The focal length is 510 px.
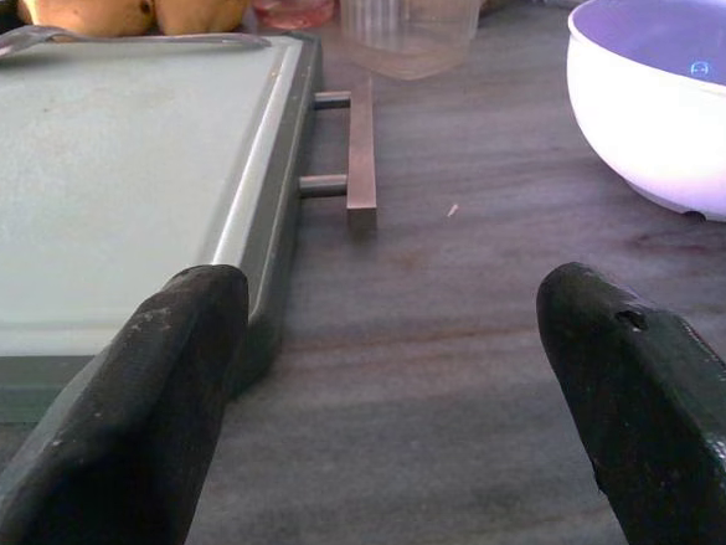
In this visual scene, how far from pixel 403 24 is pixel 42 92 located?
206 millimetres

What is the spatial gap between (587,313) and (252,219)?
0.118 m

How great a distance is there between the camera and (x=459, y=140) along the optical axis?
0.252 m

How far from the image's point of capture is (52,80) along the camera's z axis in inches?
11.00

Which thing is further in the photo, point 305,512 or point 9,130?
point 9,130

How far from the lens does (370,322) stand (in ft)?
0.531

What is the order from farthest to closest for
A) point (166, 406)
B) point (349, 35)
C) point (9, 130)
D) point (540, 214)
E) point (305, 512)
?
point (349, 35) → point (9, 130) → point (540, 214) → point (305, 512) → point (166, 406)

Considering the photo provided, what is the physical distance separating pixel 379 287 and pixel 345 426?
2.12 inches

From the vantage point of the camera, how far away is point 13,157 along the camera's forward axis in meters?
0.210

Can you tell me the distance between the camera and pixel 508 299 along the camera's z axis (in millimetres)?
168

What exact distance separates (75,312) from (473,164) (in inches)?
6.83

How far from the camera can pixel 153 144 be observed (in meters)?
0.217

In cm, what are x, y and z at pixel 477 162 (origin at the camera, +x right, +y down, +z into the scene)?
(5.4, -5.2, 23.6)

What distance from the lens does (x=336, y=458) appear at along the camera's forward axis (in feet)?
0.420

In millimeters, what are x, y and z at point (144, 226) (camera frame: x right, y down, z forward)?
(-75, -16, 171)

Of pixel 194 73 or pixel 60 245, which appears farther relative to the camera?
pixel 194 73

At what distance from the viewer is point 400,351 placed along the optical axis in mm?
152

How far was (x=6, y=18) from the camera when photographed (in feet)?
1.309

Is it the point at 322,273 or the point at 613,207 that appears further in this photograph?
the point at 613,207

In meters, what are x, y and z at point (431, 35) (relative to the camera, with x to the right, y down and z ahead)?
(0.042, -0.147, 0.305)

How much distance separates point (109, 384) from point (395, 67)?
0.968ft

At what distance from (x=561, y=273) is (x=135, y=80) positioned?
0.875ft

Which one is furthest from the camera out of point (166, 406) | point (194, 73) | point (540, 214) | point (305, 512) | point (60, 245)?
point (194, 73)
